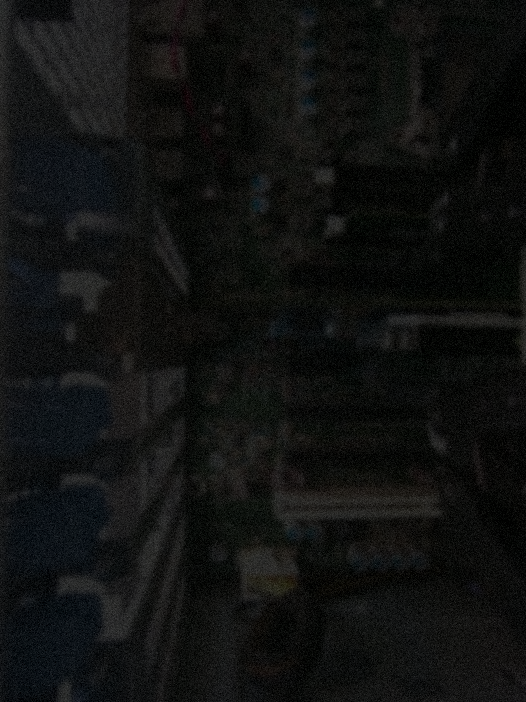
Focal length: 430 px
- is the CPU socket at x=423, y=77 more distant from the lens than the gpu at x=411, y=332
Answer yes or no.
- yes
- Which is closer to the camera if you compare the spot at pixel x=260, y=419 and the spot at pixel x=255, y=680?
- the spot at pixel x=255, y=680
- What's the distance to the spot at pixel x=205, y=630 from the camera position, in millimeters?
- around 166 mm
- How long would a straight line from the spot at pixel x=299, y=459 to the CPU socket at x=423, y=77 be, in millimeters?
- around 188 mm
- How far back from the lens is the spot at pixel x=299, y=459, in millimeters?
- around 190 mm
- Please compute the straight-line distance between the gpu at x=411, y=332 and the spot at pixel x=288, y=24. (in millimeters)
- around 167 mm
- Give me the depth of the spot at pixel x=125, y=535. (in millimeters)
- around 88 mm
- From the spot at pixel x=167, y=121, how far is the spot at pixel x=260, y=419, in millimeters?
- around 135 mm
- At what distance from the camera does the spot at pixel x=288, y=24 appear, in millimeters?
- around 200 mm
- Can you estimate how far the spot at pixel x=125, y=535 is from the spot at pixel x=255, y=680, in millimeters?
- around 87 mm
